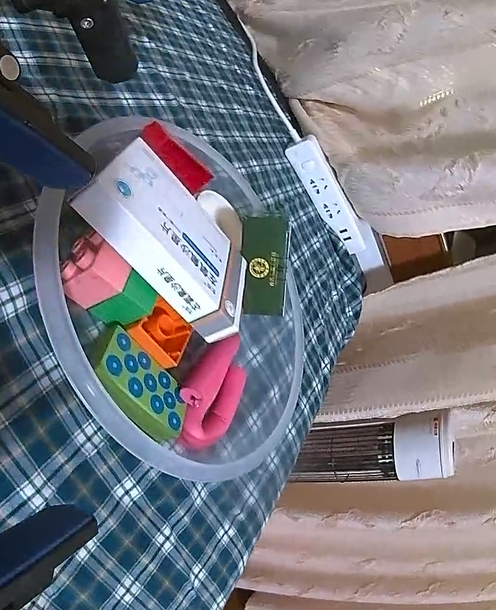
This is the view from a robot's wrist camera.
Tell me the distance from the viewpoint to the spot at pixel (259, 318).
32.7 cm from the camera.
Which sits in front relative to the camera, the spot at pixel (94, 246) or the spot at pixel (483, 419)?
The spot at pixel (94, 246), it seems.
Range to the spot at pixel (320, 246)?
50.1 cm or so.
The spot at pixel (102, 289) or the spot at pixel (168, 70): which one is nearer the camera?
That would be the spot at pixel (102, 289).
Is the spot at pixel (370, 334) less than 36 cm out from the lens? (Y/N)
N
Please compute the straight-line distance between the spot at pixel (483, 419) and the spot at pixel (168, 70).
69.4 cm
